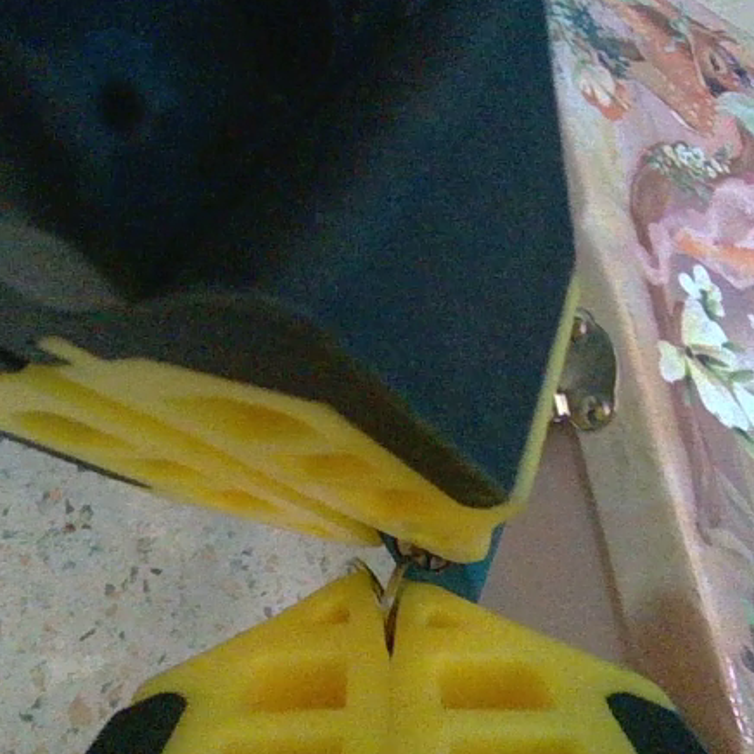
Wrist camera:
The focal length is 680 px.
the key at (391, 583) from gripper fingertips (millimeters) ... 7
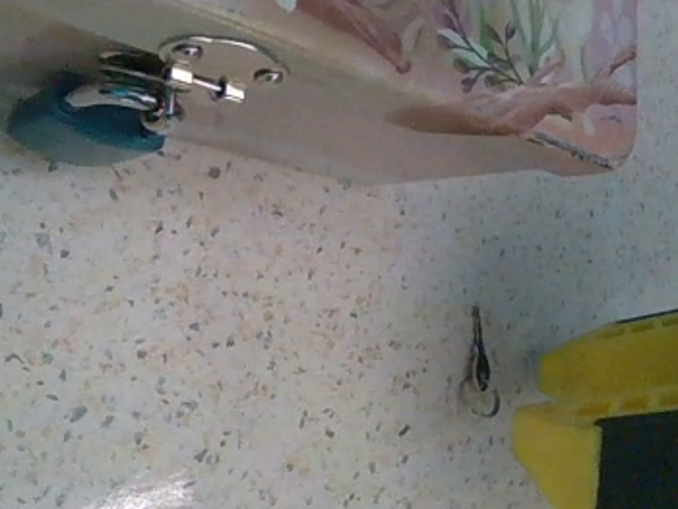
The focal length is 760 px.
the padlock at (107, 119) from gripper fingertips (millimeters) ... 78
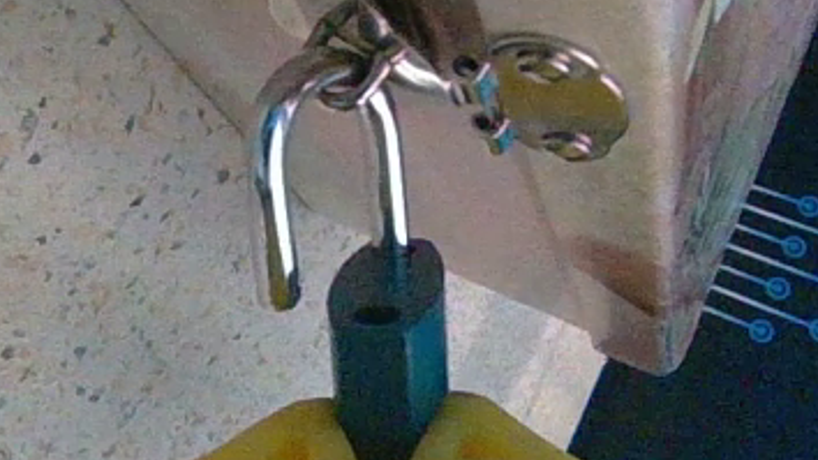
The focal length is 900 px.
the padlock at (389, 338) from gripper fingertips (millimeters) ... 19
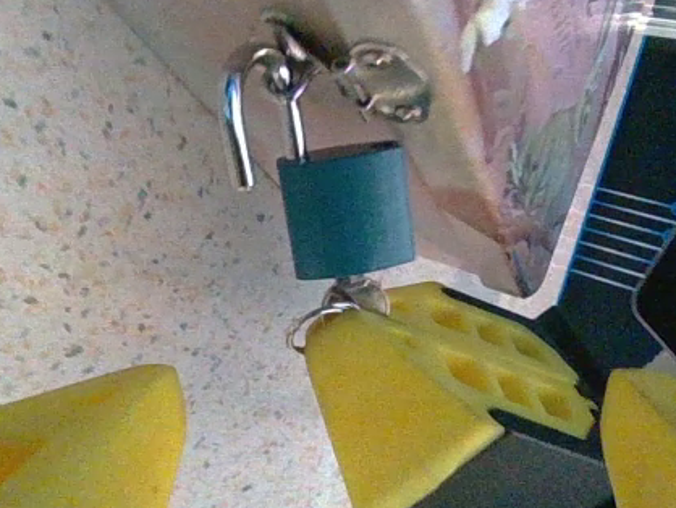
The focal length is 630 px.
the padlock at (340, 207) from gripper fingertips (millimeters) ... 39
